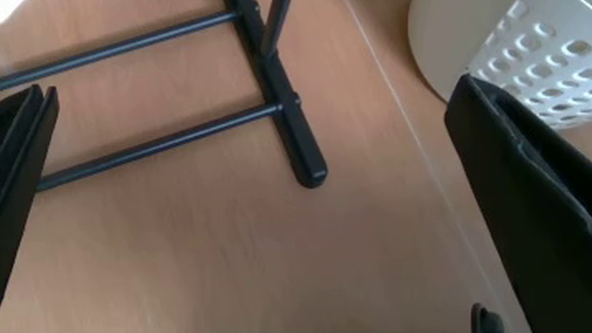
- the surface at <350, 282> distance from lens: 29.8 in
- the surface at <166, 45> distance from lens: 31.9 in
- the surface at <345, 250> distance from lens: 30.3 in
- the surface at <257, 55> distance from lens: 31.7 in
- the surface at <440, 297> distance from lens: 30.5 in
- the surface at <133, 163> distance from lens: 29.6 in
